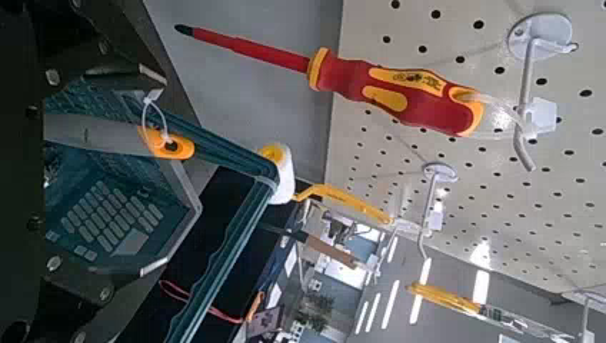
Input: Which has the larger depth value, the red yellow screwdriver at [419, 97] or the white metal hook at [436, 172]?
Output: Looking at the red yellow screwdriver at [419, 97] and the white metal hook at [436, 172], the one further back is the white metal hook.
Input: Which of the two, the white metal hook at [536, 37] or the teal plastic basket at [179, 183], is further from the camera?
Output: Between the white metal hook at [536, 37] and the teal plastic basket at [179, 183], the one lying at greater depth is the teal plastic basket.
